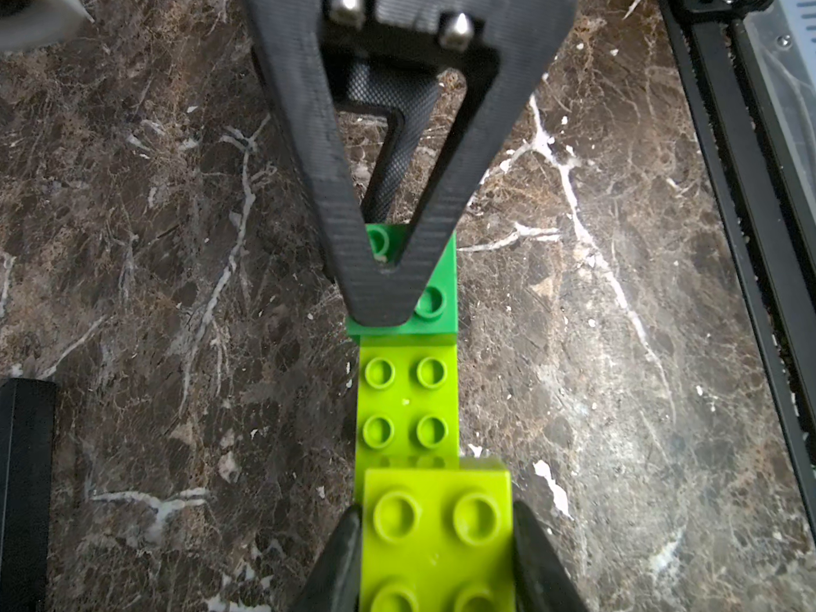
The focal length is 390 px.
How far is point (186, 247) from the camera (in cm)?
27.7
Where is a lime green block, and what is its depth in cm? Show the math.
Location: (436, 547)
Edge pixels: (362, 558), (513, 558)
Span in the image = 513 - 362 = 151 px
Actual span ≈ 3.1 cm
Distance = focal length × actual span / span in the image = 390 × 3.1 / 151 = 8.0 cm
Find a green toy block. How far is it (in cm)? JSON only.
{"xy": [432, 319], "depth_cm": 10.7}
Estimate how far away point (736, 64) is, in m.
0.303
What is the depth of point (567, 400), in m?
0.239
